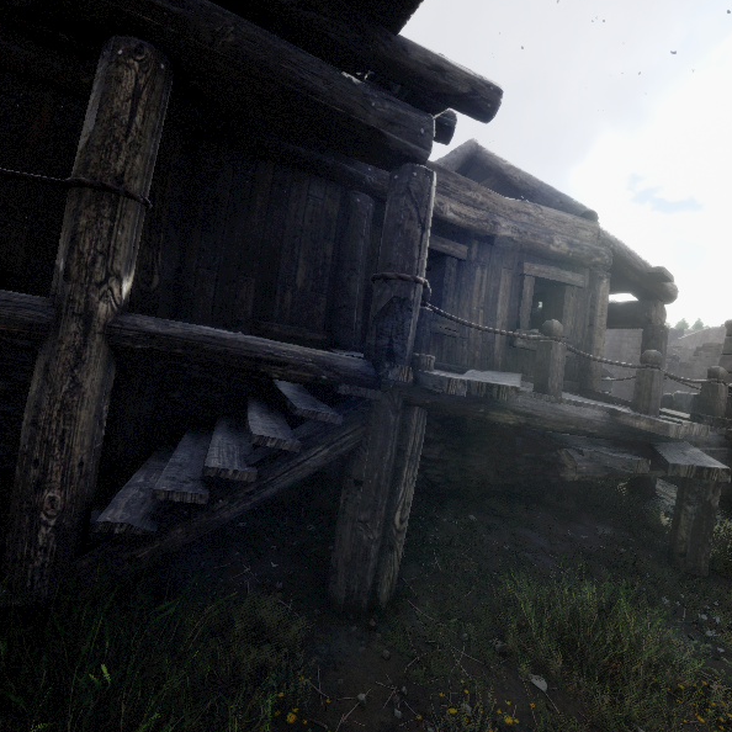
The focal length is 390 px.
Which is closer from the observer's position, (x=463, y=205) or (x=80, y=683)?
(x=80, y=683)

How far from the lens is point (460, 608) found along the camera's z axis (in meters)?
3.60

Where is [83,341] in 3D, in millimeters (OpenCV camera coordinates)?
(-1857, -154, 2572)

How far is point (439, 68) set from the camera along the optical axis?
131 inches

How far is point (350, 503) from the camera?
3295 mm

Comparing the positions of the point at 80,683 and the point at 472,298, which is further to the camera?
the point at 472,298

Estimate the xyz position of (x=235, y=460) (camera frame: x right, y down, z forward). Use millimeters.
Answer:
(-1037, 756, 3115)

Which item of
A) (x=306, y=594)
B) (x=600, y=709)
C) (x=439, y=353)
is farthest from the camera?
(x=439, y=353)

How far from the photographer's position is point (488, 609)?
11.7 feet

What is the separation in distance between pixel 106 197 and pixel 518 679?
4470mm

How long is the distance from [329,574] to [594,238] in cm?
709

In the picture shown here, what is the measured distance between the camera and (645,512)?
22.4 ft

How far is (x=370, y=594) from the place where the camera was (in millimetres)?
3352

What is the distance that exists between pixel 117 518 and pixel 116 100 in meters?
2.80

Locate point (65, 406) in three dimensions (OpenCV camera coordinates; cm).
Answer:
(-196, 26, 255)

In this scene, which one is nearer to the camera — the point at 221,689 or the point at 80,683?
the point at 80,683

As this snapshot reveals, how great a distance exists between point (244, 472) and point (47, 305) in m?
1.71

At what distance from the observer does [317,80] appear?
3.08 m

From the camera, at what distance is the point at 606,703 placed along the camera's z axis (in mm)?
2631

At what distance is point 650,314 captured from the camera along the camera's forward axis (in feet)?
26.4

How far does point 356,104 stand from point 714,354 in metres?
42.2

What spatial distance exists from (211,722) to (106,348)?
2.39 meters

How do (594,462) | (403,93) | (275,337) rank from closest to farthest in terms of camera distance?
(403,93)
(594,462)
(275,337)
